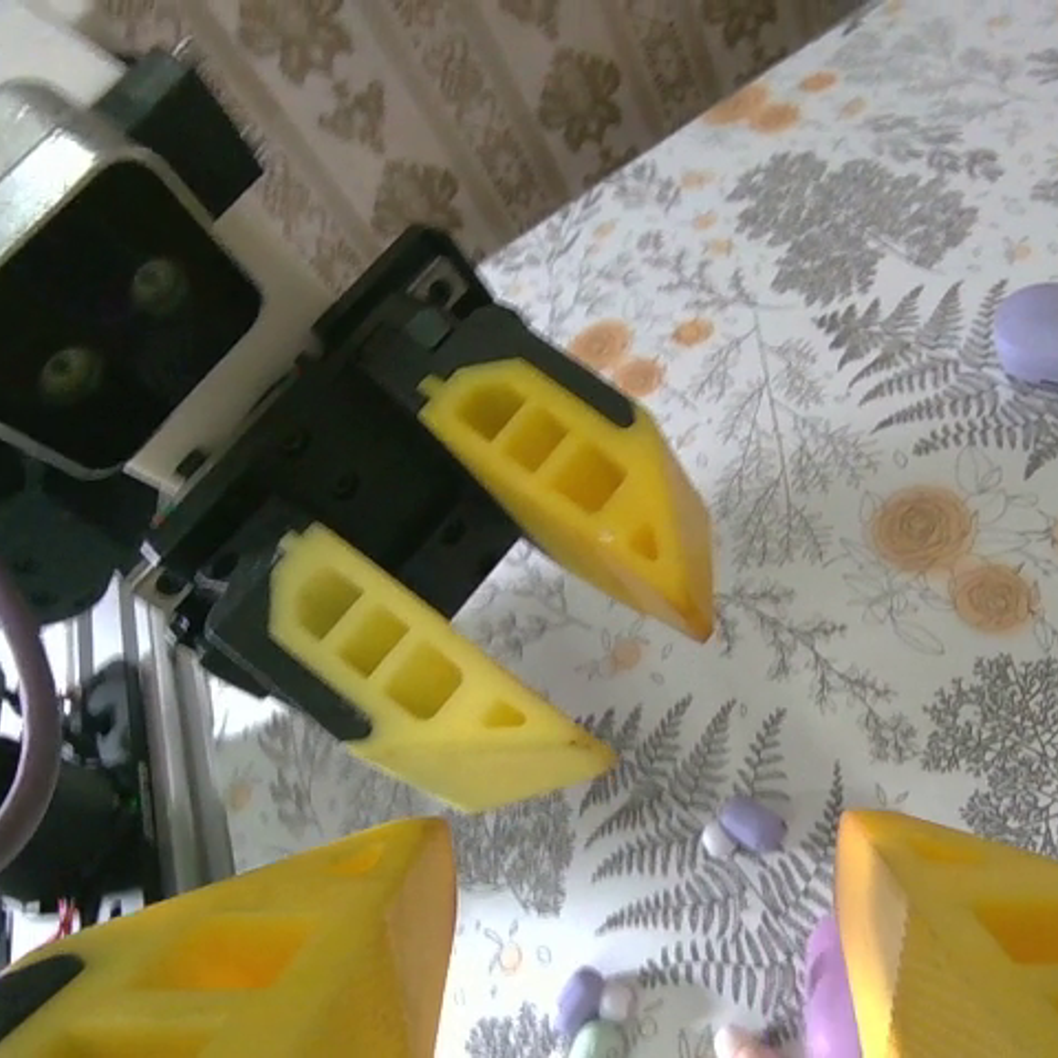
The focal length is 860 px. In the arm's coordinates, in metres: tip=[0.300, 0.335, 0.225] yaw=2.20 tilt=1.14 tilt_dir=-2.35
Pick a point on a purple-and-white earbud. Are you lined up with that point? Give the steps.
Purple-and-white earbud: pixel (743, 825)
Where the gripper would land if lowered straight down: below the picture
Error right in the picture ≈ -0.033 m
Error up in the picture ≈ 0.071 m
Picture right, in the arm's axes = (cos(yaw), sin(yaw)) = (cos(2.20), sin(2.20)) = (-0.589, 0.808)
Picture up, in the arm's axes = (-sin(yaw), cos(yaw)) = (-0.808, -0.589)
Move = error right × picture right + error up × picture up = -0.033 × (-0.589, 0.808) + 0.071 × (-0.808, -0.589) = (-0.038, -0.068) m
New position = tip + move = (0.300, 0.335) + (-0.038, -0.068) = (0.262, 0.267) m
Distance to move = √((-0.038)² + (-0.068)²) = 0.078 m
Lined up (within 0.02 m)? 0.078 ≥ 0.02, so no
